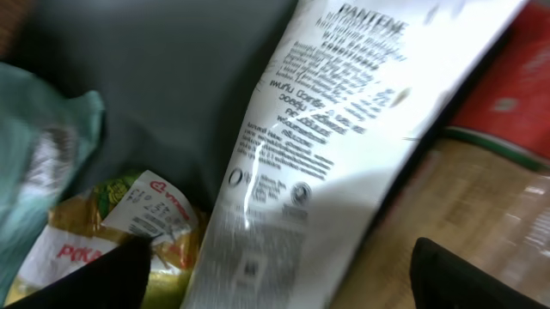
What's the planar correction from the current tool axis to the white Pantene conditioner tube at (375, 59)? right: 0.033 metres / up: 0.060 metres
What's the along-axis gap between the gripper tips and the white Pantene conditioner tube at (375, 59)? 0.024 metres
